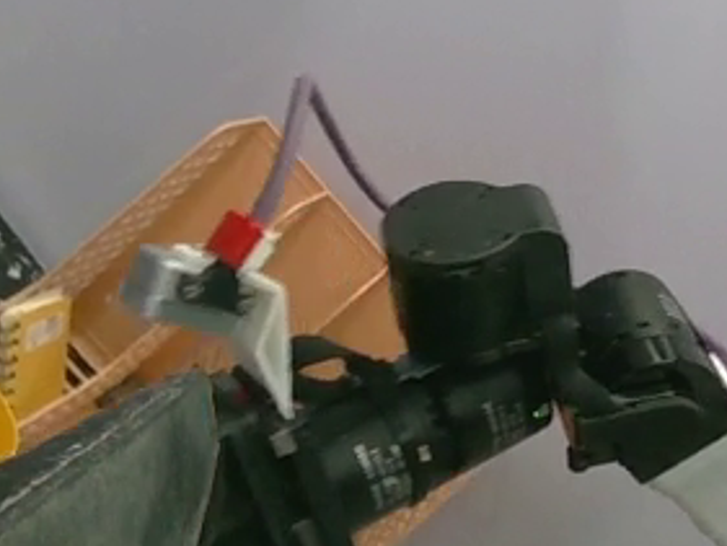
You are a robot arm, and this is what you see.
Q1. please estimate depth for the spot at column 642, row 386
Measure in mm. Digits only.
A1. 404

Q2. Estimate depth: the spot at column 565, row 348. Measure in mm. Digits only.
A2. 402

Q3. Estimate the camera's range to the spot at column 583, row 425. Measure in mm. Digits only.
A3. 401

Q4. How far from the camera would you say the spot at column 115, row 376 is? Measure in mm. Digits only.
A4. 856

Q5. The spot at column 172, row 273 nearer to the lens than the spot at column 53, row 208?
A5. yes

